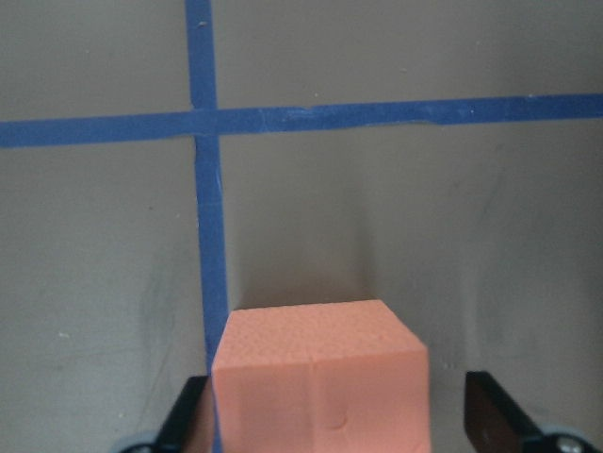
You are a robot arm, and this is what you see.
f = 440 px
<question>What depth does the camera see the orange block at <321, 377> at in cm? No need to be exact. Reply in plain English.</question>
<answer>The image puts the orange block at <321, 377> at a depth of 12cm.</answer>
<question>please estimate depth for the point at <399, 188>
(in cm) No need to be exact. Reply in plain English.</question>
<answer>The point at <399, 188> lies at roughly 17cm from the camera.</answer>
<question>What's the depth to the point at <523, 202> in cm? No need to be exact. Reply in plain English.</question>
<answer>Relative to the camera, the point at <523, 202> sits at a depth of 18cm.</answer>
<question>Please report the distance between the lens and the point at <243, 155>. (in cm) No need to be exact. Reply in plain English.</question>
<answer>The z-distance from the camera to the point at <243, 155> is 17cm.</answer>
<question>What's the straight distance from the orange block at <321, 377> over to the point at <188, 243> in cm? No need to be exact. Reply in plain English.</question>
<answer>The direct distance between the orange block at <321, 377> and the point at <188, 243> works out to 8cm.</answer>
